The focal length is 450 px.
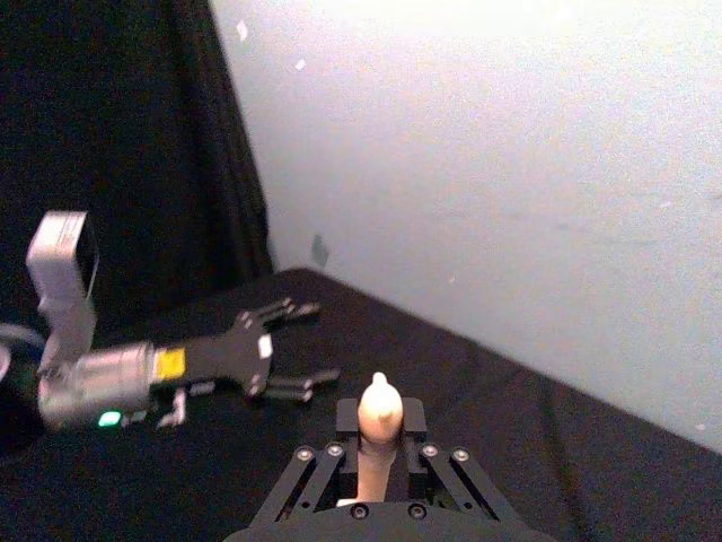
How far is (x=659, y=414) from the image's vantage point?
16.18 inches

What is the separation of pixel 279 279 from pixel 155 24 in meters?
0.538

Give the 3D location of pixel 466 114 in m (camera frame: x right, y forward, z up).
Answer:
(0.115, 0.474, 0.168)

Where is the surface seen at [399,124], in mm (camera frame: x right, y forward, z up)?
(52, 560, 185)

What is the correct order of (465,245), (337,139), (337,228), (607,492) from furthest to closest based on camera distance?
(337,228), (337,139), (465,245), (607,492)

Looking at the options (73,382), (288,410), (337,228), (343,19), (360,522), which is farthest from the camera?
(337,228)

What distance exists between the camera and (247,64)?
83.0 centimetres

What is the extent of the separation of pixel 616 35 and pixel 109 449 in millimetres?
617

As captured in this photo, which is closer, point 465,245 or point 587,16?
point 587,16

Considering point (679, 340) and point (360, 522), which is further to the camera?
point (679, 340)

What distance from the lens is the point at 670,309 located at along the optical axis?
1.224 ft

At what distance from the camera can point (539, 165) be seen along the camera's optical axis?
0.425m

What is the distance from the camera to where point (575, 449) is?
0.396 m

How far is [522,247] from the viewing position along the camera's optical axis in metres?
0.474

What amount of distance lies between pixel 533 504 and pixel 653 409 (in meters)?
0.159

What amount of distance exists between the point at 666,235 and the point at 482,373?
24.0 cm

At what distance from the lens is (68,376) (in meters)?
0.330

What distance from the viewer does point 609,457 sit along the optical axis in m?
0.383

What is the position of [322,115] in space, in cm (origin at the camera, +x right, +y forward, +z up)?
(-5.7, 69.2, 24.3)

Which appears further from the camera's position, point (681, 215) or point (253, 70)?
point (253, 70)

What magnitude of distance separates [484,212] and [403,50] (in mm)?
212

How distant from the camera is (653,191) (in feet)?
1.159

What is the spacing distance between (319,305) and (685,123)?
54.6 cm
